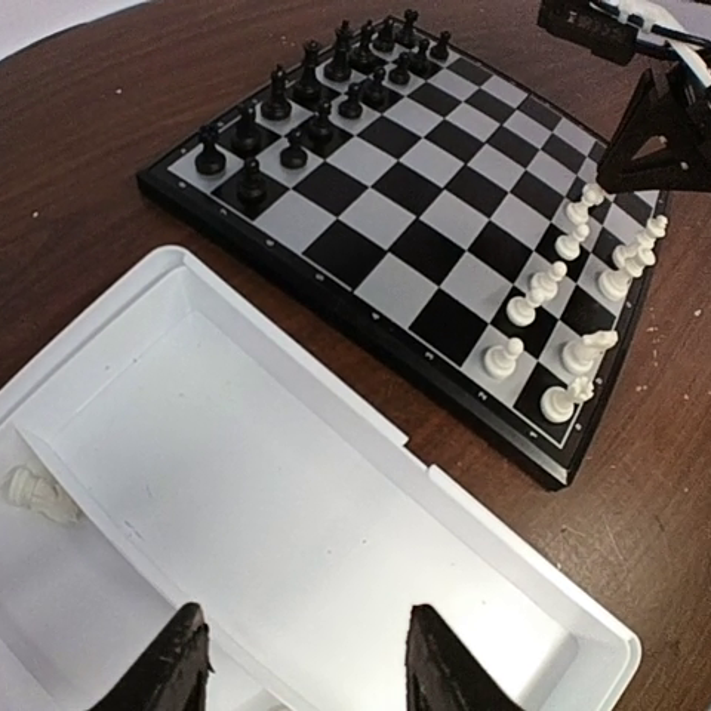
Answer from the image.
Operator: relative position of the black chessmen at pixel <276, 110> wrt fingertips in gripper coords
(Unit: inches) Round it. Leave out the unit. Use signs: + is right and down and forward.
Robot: -1, -5, 10
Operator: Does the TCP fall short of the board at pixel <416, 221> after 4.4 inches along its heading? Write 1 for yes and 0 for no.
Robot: 1
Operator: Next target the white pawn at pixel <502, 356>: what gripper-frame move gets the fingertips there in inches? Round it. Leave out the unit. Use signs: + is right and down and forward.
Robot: 4, 0, 6
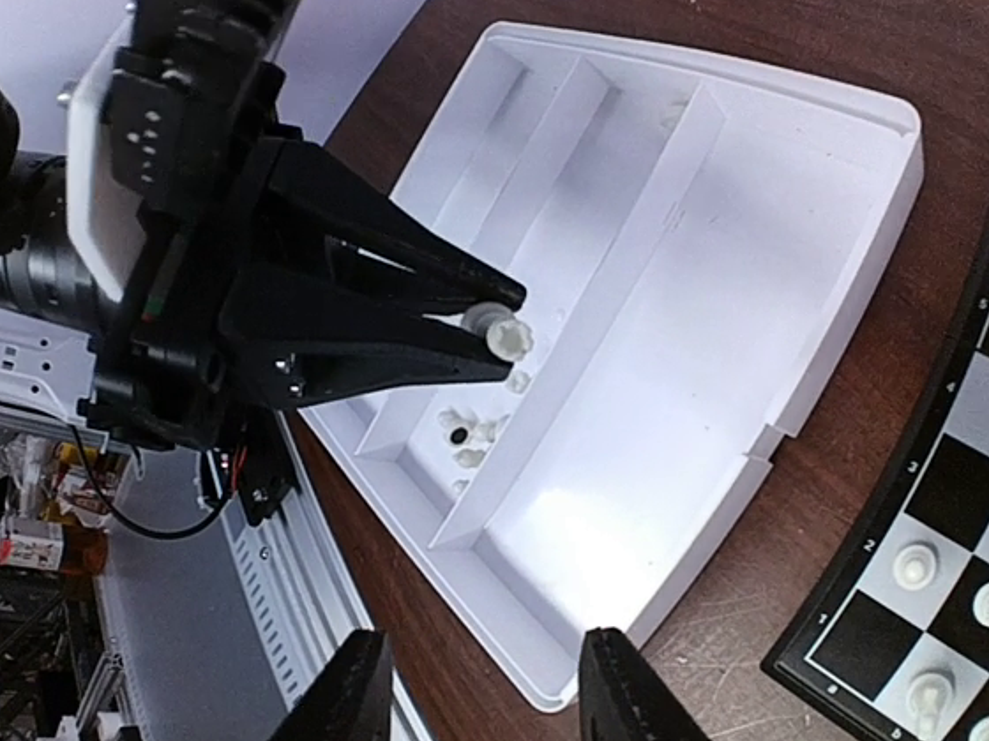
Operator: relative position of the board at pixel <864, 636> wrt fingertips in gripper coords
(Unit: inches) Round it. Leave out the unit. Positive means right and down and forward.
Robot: 5, 3, 2
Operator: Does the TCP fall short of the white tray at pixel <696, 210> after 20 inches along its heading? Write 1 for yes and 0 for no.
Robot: 0
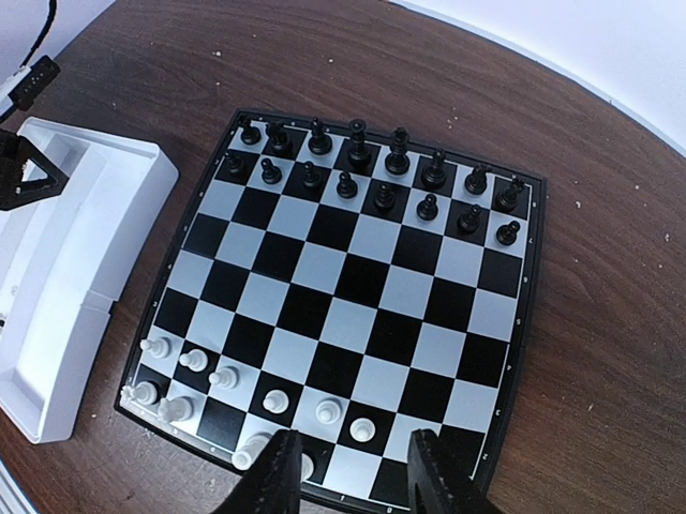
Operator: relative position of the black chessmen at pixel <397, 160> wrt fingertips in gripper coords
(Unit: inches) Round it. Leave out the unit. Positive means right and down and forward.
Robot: 1, -2, 8
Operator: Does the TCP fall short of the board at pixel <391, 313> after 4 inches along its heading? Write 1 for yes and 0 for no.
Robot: 1
